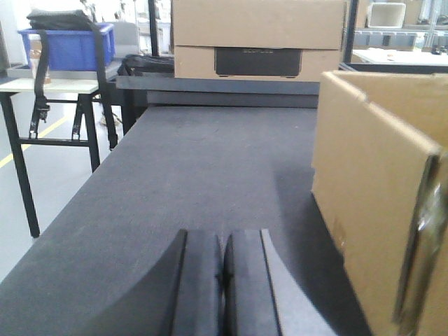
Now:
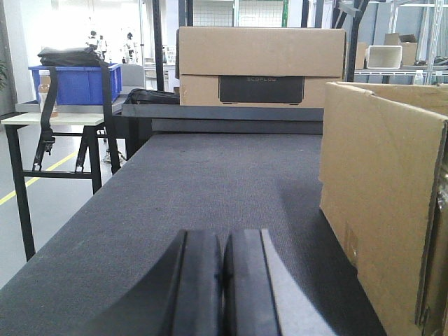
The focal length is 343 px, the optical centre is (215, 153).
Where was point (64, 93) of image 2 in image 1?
[56, 58]
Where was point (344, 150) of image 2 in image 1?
[337, 145]
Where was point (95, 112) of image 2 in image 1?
[89, 78]
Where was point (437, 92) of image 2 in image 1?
[431, 82]
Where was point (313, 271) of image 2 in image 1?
[302, 259]
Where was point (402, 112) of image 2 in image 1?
[393, 128]
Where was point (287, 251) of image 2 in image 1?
[278, 238]
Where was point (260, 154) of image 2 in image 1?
[255, 131]
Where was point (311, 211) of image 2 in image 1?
[303, 195]
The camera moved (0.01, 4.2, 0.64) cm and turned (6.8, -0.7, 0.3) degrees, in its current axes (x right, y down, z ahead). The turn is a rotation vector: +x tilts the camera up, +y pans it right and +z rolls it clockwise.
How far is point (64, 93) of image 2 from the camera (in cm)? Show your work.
In image 1: (56, 58)
Lens distortion: small
Without the rotation = (56, 58) rotated by (-6.8, 0.7, -0.3) degrees = (65, 102)
Parallax in y = 102 - 93 = 9 px, too small to triangulate
Depth by eye ≈ 149.7 cm
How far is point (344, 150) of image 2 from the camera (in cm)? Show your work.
In image 1: (337, 145)
Lens distortion: small
Without the rotation = (337, 145) rotated by (-6.8, 0.7, -0.3) degrees = (342, 185)
Parallax in y = 185 - 150 = 35 px
Pixels from centre = 185 - 153 = 32 px
Depth = (focal length × move down - pixels from centre × move ahead) / parallax = (343 × 4.2 - 32 × 0.64) / 35 = (1440.6 - 20.48) / 35 = 1420.12 / 35 = 40.6 cm
